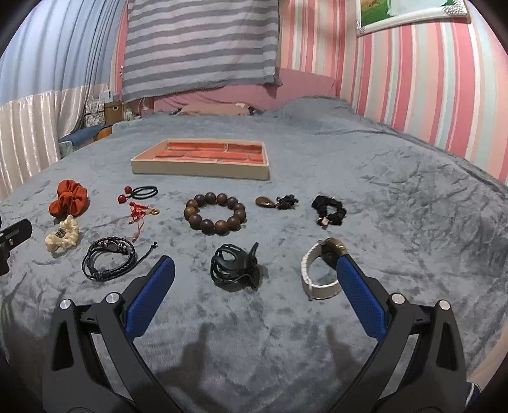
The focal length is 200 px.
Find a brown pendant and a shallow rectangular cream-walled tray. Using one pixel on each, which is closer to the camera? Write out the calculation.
Brown pendant: pixel (262, 201), depth ≈ 33.9 cm
Shallow rectangular cream-walled tray: pixel (221, 152), depth ≈ 59.8 cm
Comparison: 33.9 < 59.8
Answer: brown pendant
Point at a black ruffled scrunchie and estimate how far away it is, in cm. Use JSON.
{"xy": [321, 202], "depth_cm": 32.2}
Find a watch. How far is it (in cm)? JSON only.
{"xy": [330, 250], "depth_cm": 22.4}
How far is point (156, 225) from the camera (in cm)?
25.7
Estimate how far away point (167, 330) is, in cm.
13.3
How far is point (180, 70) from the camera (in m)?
1.597
